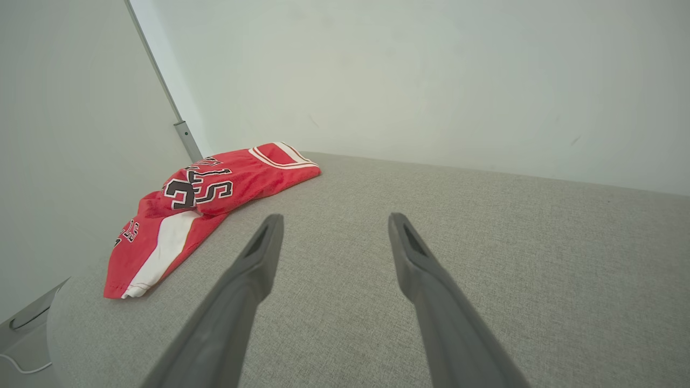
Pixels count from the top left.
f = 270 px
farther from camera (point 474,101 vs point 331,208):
Point 474,101.
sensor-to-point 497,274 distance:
21.3 centimeters.
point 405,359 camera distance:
17.4 centimeters.
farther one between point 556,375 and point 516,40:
Point 516,40.
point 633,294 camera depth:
17.7 centimeters.
